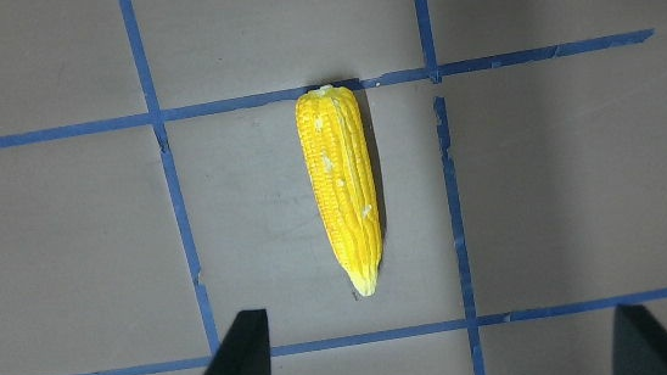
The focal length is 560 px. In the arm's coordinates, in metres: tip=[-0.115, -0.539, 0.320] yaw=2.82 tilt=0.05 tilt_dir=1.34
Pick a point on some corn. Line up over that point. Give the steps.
Corn: pixel (331, 132)
Spot straight below the gripper: (408, 122)
Error right in the picture ≈ -0.061 m
Error up in the picture ≈ 0.002 m
Picture right, in the arm's axes = (cos(yaw), sin(yaw)) = (cos(2.82), sin(2.82)) = (-0.949, 0.316)
Picture up, in the arm's axes = (-sin(yaw), cos(yaw)) = (-0.316, -0.949)
Move = error right × picture right + error up × picture up = -0.061 × (-0.949, 0.316) + 0.002 × (-0.316, -0.949) = (0.057, -0.021) m
New position = tip + move = (-0.115, -0.539) + (0.057, -0.021) = (-0.058, -0.560) m
Length of the move = √(0.057² + (-0.021)²) = 0.061 m
Lined up already (within 0.02 m)? 0.061 ≥ 0.02, so no
